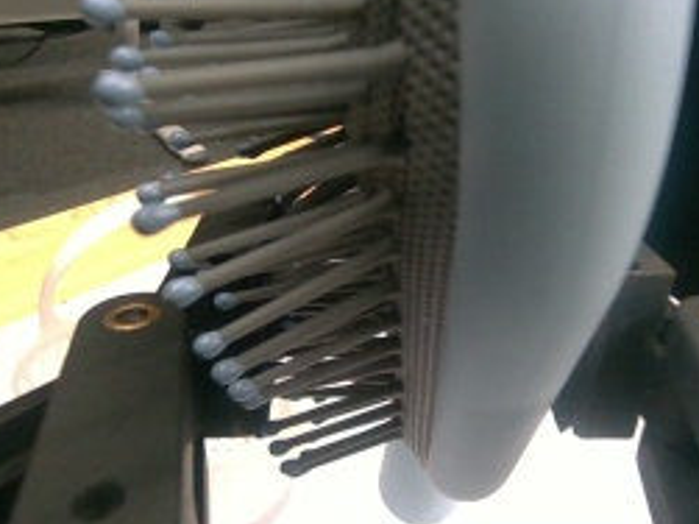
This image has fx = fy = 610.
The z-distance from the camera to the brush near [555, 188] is 5 cm.
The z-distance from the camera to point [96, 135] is 162 cm.
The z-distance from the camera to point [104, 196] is 145 cm.
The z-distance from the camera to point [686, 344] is 7 cm.
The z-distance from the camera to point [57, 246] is 43 cm.
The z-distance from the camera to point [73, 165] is 150 cm.
